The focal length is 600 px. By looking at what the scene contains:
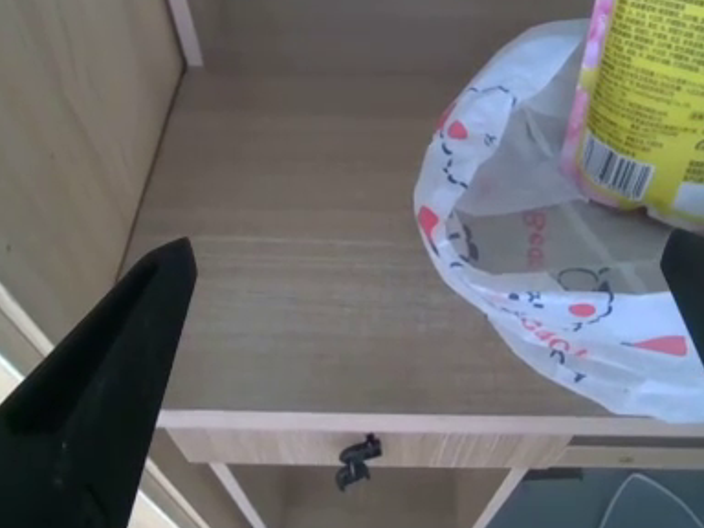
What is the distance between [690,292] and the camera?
0.115 meters

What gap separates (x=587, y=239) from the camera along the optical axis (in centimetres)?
43.6

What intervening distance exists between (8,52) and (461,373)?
0.300m

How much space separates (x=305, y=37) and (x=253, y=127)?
0.426 ft

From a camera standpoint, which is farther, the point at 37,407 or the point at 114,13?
the point at 114,13

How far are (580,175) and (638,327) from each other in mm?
215

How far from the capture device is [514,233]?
0.436 metres

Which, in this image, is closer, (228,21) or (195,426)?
(195,426)

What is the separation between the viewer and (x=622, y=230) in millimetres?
441

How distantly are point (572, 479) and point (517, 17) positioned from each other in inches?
30.76

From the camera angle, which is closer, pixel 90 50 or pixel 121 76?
pixel 90 50

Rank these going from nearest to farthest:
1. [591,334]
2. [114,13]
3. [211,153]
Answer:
[591,334]
[114,13]
[211,153]

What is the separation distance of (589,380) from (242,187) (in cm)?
28.6

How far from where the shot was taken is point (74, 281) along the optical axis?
0.362 m

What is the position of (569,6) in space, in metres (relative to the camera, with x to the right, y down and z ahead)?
(0.223, -0.263, 0.620)

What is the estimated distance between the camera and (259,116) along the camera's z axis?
517mm

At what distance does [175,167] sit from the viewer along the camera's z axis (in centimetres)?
48.2

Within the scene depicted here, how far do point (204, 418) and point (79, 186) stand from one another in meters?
0.159

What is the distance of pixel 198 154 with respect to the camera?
1.608ft

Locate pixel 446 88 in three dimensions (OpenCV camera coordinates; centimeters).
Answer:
(8.4, -15.5, 54.0)

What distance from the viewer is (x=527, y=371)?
0.379 m

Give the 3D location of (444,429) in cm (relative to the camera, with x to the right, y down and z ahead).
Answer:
(5.7, 10.3, 37.0)

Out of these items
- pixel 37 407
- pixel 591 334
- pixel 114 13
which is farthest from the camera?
pixel 114 13
